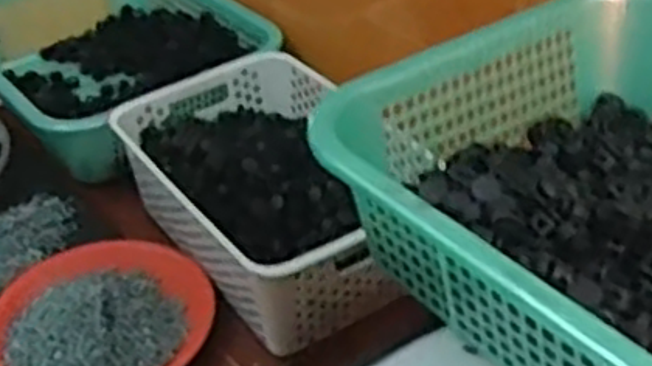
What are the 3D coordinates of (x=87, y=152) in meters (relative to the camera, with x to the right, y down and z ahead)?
(-0.254, -0.032, 1.034)

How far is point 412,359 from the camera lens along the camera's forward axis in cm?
53.0

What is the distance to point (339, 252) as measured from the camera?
0.798m

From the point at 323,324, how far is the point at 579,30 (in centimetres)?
33.1

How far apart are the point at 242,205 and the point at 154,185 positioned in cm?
11.7

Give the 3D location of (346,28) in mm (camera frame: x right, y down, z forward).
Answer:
(24, -178, 1120)

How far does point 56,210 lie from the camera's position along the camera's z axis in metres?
0.995

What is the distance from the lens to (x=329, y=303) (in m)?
0.826

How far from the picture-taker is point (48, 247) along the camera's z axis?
0.966 metres

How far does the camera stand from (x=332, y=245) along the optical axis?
79.5 centimetres

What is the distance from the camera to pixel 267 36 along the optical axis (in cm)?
112.1

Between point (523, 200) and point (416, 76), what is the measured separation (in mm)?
117

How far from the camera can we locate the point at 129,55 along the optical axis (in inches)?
49.53

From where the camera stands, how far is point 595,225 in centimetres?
52.3

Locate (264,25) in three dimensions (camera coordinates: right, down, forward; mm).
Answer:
(-72, -185, 1137)

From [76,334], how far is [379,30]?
510mm
